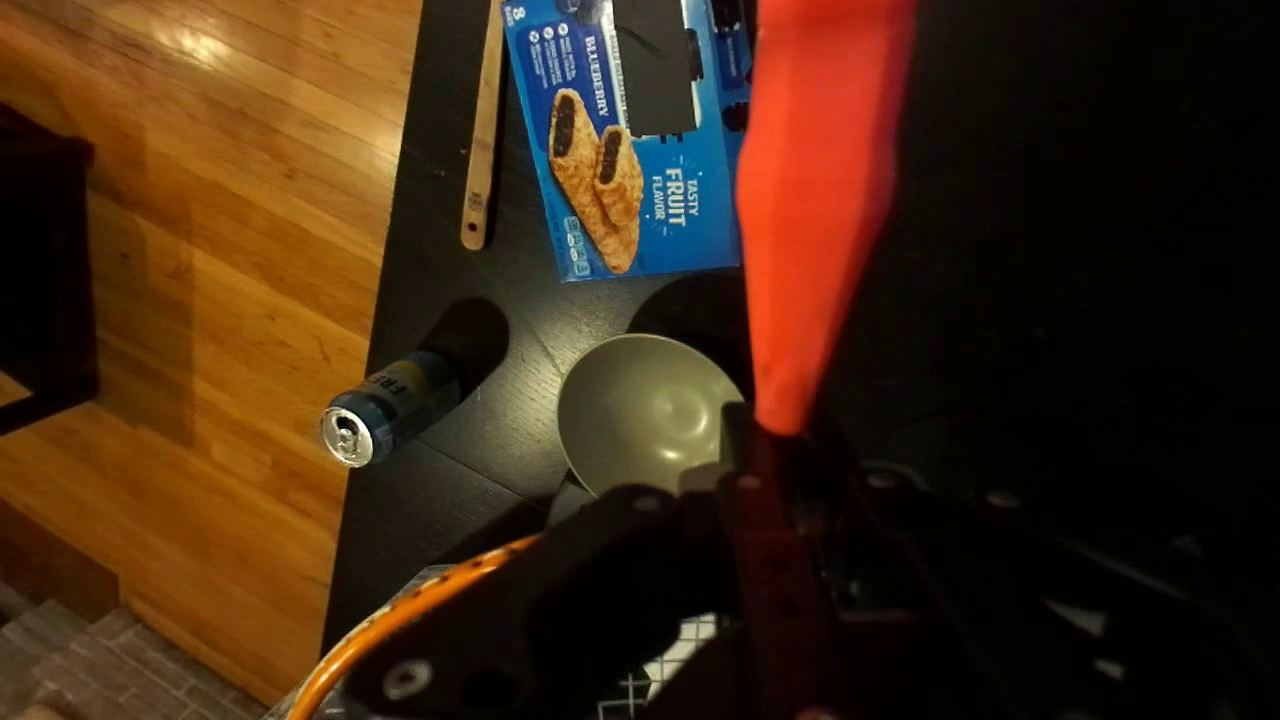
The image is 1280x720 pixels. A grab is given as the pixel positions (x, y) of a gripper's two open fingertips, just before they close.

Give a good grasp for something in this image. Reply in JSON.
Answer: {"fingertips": [[342, 379], [402, 459]]}

